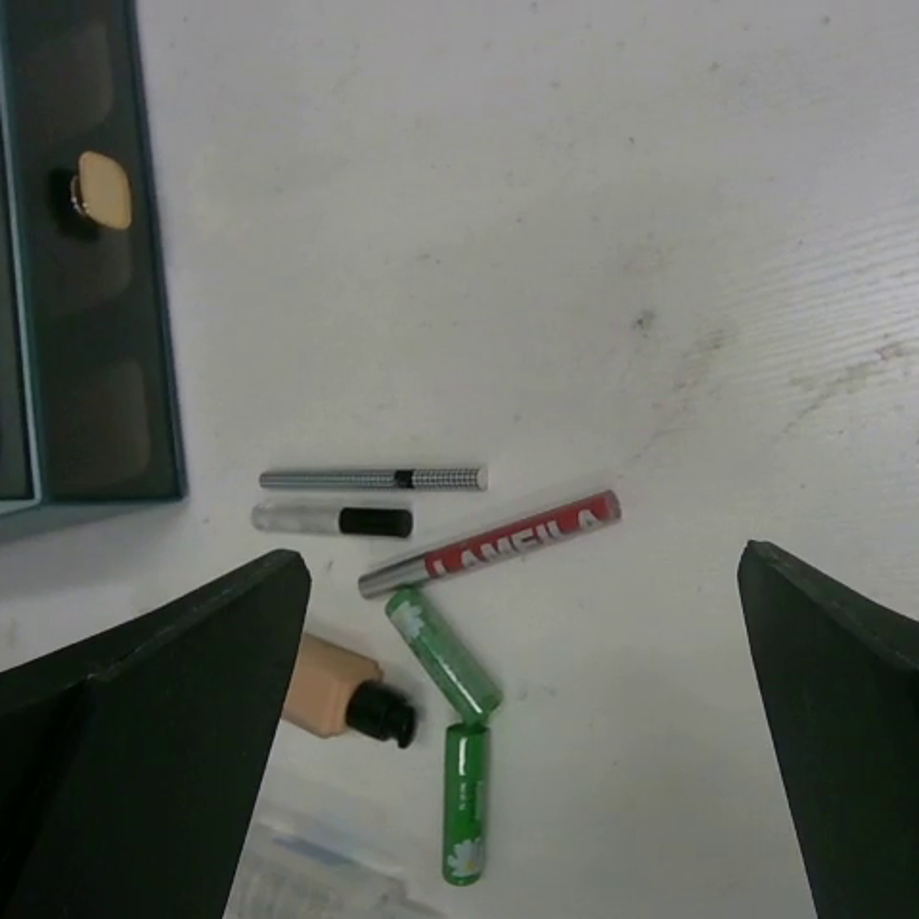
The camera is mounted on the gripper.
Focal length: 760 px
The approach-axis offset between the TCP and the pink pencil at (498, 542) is 4.2 in.
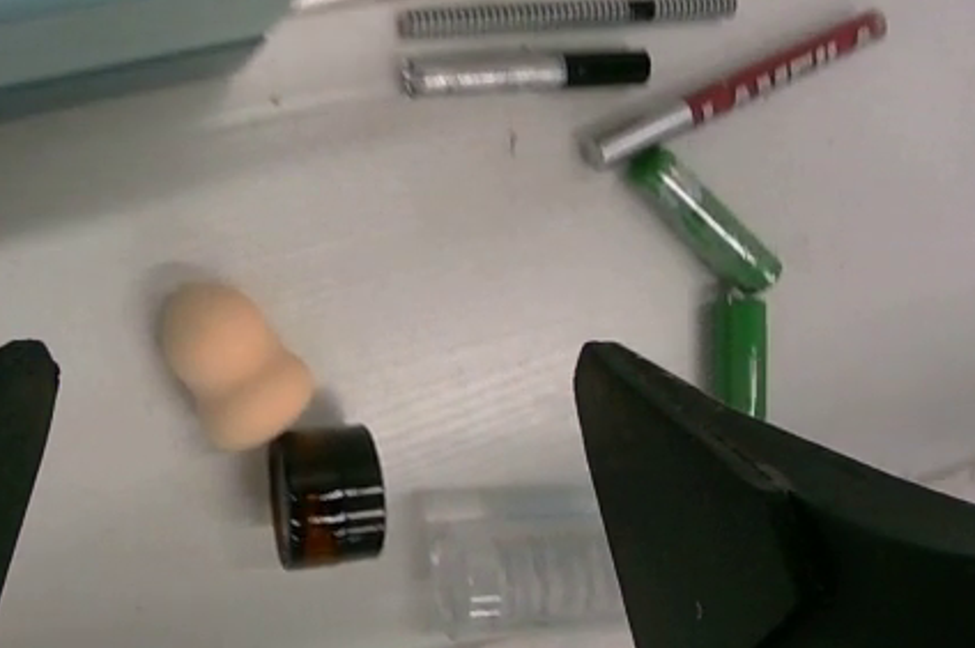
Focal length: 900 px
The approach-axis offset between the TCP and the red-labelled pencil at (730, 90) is 7.0 in.
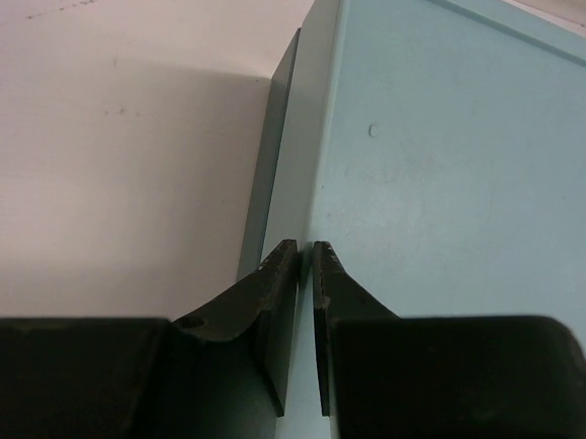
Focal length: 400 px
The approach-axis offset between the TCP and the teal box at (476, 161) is 1.9 in.
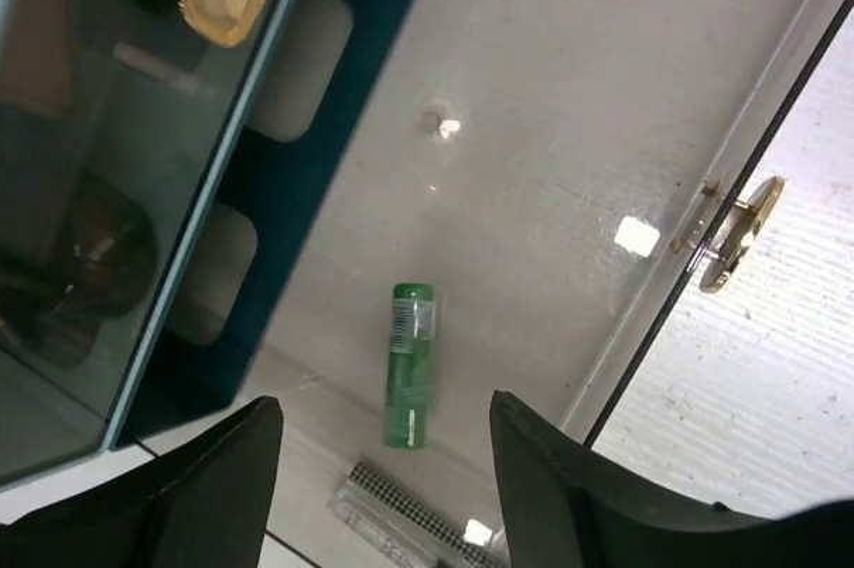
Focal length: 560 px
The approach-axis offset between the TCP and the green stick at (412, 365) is 2.5 in.
